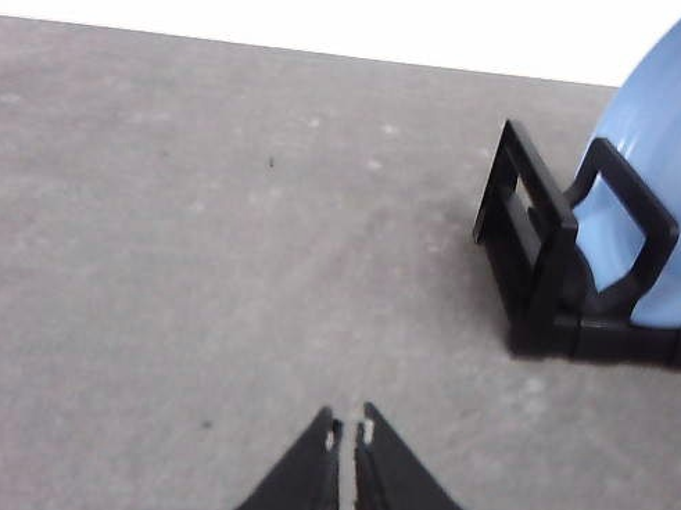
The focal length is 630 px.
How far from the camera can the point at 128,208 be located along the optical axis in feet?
1.30

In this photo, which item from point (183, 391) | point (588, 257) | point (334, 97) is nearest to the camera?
point (183, 391)

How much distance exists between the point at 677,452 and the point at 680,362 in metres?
0.06

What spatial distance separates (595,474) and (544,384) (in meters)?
0.05

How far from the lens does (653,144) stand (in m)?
0.38

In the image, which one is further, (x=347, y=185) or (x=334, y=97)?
(x=334, y=97)

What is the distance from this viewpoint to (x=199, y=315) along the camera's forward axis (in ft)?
1.04

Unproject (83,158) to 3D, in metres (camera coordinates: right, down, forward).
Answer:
(-0.178, -0.067, 0.444)

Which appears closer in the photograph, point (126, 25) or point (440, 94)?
point (440, 94)

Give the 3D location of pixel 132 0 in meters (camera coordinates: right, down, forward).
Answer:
(-0.224, -0.274, 0.693)

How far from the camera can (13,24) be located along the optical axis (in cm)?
68.2

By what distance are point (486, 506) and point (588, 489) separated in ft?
0.15

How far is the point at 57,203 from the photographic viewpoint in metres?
0.39

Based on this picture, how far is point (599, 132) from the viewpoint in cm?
40.1

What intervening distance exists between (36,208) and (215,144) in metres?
0.15

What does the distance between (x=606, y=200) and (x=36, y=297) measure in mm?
318

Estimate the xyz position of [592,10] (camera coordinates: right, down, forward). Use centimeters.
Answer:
(27.0, -26.1, 68.2)

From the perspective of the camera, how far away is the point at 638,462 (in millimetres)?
267

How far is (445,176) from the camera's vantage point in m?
0.49

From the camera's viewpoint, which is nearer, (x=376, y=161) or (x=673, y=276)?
(x=673, y=276)

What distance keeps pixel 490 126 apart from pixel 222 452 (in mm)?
431

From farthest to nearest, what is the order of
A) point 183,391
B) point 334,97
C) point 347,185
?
point 334,97, point 347,185, point 183,391

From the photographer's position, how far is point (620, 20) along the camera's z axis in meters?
0.69
